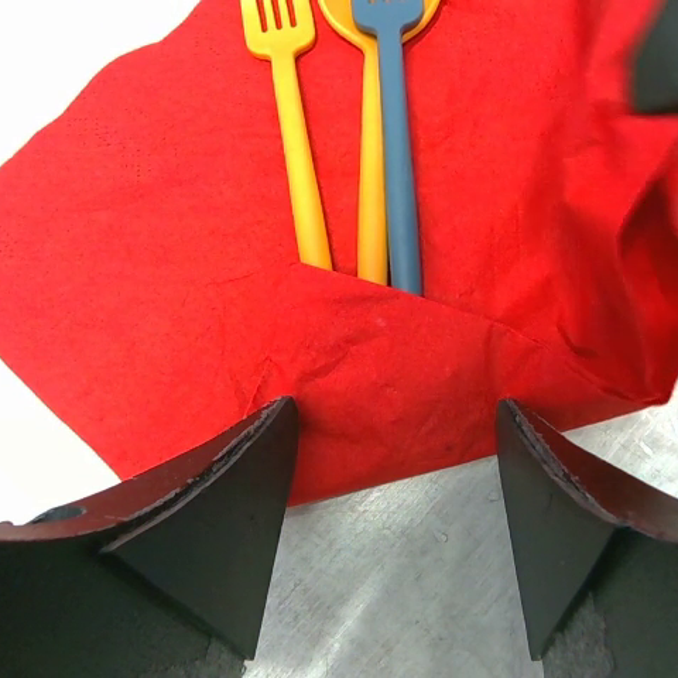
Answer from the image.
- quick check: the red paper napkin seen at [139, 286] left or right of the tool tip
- Left
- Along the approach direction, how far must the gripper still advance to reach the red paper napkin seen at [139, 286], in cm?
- About 3.3cm
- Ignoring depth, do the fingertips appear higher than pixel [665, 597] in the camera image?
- Yes
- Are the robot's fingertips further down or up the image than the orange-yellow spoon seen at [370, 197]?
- Down
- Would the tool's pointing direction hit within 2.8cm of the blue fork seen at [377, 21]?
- No
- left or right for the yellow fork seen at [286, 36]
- Left
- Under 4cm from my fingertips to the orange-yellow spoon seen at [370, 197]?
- No
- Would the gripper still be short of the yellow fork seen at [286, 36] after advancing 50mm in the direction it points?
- Yes
